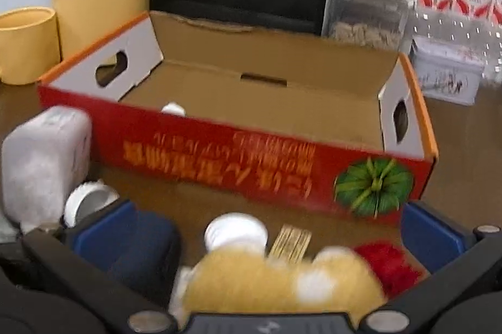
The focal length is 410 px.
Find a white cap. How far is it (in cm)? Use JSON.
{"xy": [234, 232], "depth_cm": 26.6}
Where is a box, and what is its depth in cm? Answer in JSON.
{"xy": [248, 150], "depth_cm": 29.4}
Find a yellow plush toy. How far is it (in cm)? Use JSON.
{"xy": [270, 281], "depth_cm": 18.1}
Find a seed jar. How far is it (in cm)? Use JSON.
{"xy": [371, 14], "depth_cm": 52.0}
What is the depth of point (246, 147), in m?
0.29
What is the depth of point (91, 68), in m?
0.38
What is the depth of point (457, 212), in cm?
33.0
